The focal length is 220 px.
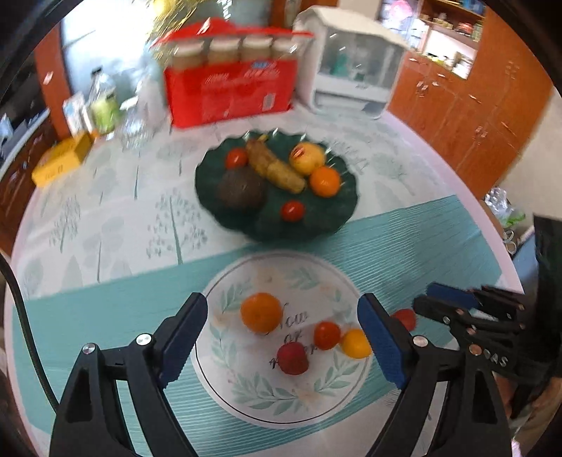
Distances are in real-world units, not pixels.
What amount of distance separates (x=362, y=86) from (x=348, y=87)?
0.129 ft

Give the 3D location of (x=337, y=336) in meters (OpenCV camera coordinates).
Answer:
(0.058, 0.098, 0.196)

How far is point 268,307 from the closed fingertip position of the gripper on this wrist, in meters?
0.07

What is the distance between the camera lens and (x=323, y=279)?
0.25 m

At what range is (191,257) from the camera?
0.24 m

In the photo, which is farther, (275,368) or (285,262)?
(285,262)

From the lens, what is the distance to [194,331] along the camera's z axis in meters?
0.09

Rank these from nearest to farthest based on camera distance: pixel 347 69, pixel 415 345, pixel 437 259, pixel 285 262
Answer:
1. pixel 415 345
2. pixel 285 262
3. pixel 437 259
4. pixel 347 69

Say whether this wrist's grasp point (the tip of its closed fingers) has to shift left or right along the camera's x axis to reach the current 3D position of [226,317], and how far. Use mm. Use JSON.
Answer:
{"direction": "left", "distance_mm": 56}

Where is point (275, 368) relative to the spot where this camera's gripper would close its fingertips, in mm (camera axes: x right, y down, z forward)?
(-3, 97, 59)

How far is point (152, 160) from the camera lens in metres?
0.34

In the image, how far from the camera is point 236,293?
229 mm

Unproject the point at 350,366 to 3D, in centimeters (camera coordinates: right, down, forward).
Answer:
(7.7, 13.9, 19.6)

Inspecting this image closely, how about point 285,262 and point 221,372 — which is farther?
point 285,262

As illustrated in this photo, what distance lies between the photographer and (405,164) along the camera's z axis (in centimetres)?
41.5

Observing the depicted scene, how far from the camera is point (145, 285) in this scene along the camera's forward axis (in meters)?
0.22

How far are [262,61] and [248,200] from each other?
1.029 ft

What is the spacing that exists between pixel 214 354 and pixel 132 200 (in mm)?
260

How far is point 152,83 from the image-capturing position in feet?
1.09

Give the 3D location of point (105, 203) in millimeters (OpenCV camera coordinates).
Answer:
(-294, -58, 273)

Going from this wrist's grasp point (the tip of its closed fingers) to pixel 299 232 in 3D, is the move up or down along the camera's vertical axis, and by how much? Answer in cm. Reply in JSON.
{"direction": "up", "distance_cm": 4.2}

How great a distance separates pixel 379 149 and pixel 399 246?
26.3 cm

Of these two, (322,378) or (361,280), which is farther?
(361,280)

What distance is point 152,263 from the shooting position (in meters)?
0.23

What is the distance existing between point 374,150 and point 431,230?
217 millimetres

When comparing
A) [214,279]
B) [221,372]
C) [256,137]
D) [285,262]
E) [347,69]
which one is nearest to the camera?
[221,372]

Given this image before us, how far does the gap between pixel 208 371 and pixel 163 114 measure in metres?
0.54
